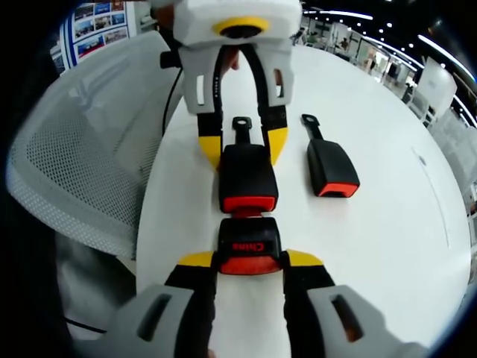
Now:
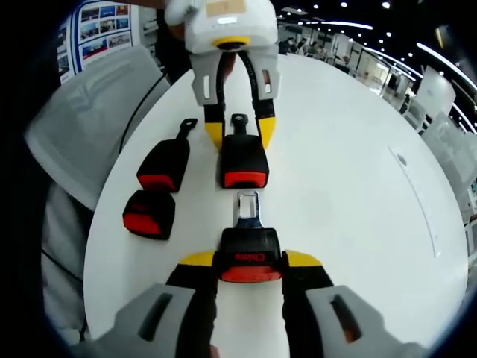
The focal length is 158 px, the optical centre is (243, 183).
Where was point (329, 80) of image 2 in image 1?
[346, 75]
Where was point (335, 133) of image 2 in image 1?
[375, 136]
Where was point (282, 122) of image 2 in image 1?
[335, 125]
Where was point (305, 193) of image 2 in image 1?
[373, 200]
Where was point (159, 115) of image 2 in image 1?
hidden
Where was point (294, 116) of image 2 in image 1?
[341, 118]
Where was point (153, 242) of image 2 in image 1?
[251, 277]
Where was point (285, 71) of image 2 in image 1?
[306, 64]
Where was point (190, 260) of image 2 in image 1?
on the gripper
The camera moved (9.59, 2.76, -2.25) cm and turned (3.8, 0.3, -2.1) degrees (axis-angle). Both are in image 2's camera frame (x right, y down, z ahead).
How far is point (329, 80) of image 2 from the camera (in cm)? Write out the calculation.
Match in image 1: (346, 75)
Lens distortion: too large to triangulate
Estimated depth ≈ 53.9 cm
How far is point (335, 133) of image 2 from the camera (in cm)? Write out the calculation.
Match in image 1: (375, 136)
Lens distortion: too large to triangulate
Estimated depth ≈ 26.0 cm
